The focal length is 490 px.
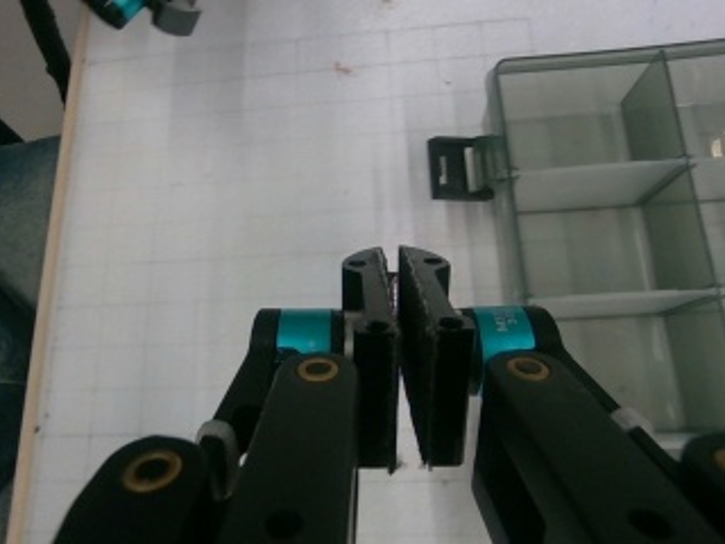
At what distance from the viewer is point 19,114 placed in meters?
0.937

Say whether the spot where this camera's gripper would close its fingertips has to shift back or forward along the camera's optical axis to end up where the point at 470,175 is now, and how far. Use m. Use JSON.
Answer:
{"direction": "forward", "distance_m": 0.090}

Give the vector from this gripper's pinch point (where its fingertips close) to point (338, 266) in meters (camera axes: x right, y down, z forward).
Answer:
(-0.014, -0.009, 0.111)

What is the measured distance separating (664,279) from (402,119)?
134 millimetres

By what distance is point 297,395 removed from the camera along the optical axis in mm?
64

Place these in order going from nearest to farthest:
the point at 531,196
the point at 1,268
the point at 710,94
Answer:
the point at 531,196 → the point at 710,94 → the point at 1,268

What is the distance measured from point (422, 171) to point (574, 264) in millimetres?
79

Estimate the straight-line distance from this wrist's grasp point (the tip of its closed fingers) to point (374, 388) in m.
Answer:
0.035

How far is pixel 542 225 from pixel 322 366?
177 mm

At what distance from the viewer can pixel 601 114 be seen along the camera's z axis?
0.760 ft

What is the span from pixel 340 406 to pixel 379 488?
0.154 metres

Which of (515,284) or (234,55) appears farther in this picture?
(234,55)

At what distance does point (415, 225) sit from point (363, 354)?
15.3 centimetres

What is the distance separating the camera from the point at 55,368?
222 mm

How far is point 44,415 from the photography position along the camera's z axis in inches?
8.52

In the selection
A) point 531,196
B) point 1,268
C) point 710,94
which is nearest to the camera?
point 531,196

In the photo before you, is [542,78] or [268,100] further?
[268,100]

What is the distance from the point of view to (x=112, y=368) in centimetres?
22.0

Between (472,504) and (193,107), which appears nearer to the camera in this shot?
(472,504)

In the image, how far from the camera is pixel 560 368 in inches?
2.77

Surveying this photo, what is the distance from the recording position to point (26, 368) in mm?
304

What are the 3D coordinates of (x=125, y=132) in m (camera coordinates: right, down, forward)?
(-0.124, -0.073, 0.252)

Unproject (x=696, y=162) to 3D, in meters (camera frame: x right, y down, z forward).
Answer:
(0.121, -0.040, 0.183)

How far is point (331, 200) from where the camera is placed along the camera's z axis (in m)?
0.233

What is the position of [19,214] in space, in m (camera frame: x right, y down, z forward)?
(-0.230, -0.039, 0.317)

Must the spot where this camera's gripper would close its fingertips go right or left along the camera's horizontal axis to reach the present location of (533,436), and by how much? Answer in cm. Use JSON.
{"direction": "right", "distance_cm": 1.6}

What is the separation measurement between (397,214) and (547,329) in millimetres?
150
